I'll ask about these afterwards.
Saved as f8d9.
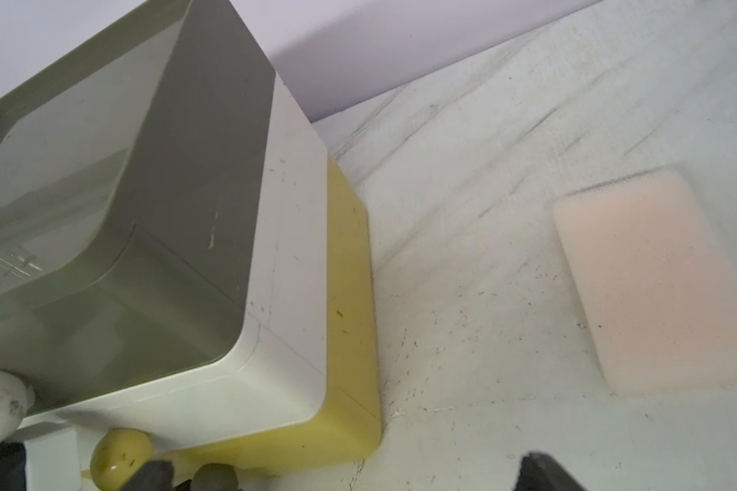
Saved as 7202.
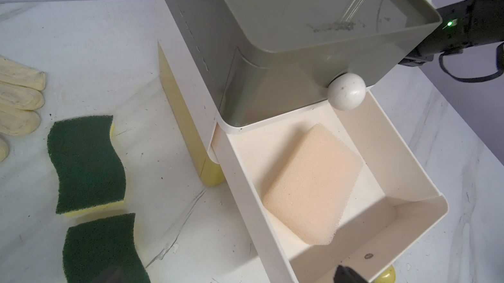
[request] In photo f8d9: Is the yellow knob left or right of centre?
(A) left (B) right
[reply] (A) left
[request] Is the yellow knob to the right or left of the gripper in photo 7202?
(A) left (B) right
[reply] (B) right
